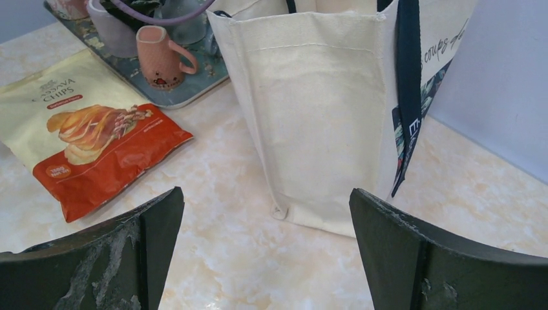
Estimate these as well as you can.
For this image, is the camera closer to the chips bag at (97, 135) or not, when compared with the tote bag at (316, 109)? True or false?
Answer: false
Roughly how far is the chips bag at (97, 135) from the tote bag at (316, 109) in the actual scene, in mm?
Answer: 333 millimetres
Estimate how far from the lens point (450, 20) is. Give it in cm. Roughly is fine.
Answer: 28 centimetres
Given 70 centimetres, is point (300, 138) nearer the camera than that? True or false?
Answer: true
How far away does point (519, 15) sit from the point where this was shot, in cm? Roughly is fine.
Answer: 36 centimetres
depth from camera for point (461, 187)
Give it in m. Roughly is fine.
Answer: 0.43 metres
